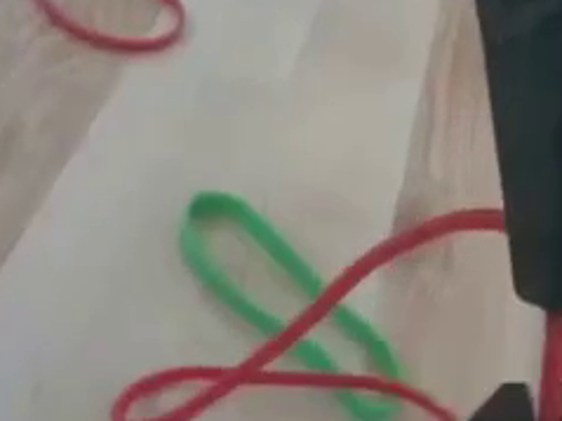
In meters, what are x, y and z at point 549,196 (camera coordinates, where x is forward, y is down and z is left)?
(0.085, -0.002, -0.031)

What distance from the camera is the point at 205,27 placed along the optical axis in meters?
0.27

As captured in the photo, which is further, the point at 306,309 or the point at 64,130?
the point at 64,130

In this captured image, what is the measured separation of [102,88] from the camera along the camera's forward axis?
23.9 centimetres

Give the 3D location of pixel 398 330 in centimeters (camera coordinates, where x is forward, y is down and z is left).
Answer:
(20.4, 3.2, -3.2)

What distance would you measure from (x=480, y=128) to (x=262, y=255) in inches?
3.99

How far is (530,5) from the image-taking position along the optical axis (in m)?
0.08

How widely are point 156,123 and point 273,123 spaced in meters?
0.03

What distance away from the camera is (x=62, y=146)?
0.22m

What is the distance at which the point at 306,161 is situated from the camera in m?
0.24

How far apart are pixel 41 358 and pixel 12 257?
1.10 inches

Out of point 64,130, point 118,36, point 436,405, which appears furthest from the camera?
point 118,36

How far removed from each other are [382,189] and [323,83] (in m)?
0.05

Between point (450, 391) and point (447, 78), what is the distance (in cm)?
12.9

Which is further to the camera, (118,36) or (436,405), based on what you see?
(118,36)

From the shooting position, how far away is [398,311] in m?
0.21

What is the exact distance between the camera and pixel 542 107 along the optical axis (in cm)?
8.5

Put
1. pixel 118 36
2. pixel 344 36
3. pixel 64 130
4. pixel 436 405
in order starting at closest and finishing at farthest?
pixel 436 405 → pixel 64 130 → pixel 118 36 → pixel 344 36

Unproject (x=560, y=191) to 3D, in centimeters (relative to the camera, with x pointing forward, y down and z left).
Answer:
(8.4, -0.2, -3.2)

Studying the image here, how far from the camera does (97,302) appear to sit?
0.19 metres

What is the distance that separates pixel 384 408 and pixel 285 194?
0.231 ft

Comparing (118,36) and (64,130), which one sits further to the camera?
(118,36)

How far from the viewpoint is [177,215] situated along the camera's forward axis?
0.21 meters
